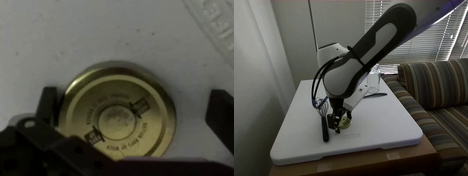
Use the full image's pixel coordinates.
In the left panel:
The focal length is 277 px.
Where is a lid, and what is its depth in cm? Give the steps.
Pixel: (117, 122)
Opposite edges: (65, 98), (175, 127)
Size in pixels = √((175 − 65)² + (127 − 98)²) = 114 px
Actual size ≈ 6.6 cm
Distance from the camera = focal length × actual size ÷ size in pixels = 277 × 6.6 ÷ 114 = 16.0 cm
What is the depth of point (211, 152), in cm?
16.8
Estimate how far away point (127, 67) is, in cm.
15.2
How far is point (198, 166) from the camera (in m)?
0.09
